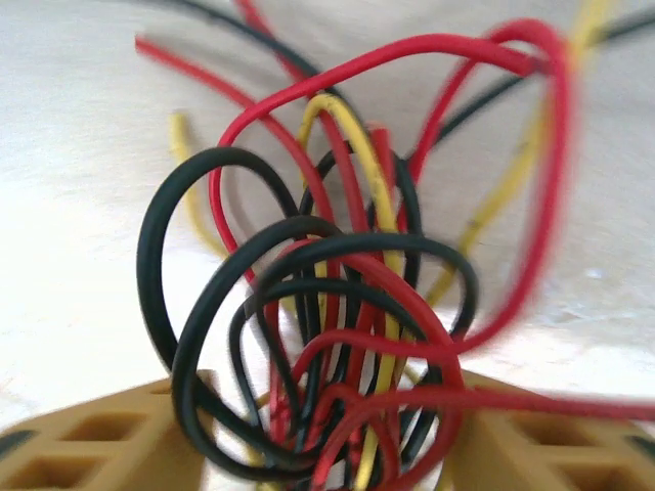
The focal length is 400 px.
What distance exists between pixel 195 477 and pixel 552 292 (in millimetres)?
99

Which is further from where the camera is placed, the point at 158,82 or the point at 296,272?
the point at 158,82

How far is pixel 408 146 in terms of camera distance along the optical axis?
0.102m

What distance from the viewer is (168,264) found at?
12.1cm

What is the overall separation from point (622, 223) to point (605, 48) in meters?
0.042

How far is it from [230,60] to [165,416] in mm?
82

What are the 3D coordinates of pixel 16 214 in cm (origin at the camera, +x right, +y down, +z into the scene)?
(-9.4, -0.9, 12.2)

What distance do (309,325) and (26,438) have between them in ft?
0.182

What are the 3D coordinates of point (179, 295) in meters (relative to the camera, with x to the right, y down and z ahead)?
(-0.045, 0.016, 0.123)

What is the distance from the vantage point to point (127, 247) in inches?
4.75

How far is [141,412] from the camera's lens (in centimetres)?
7.2

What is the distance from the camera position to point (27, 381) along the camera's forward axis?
14.2 cm

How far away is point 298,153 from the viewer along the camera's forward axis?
0.318 ft

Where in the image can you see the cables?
[348, 307]

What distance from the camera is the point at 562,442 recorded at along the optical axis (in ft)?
0.228

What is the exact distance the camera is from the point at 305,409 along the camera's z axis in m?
0.090

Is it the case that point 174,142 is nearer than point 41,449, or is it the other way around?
point 41,449

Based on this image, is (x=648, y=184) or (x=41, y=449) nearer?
(x=41, y=449)
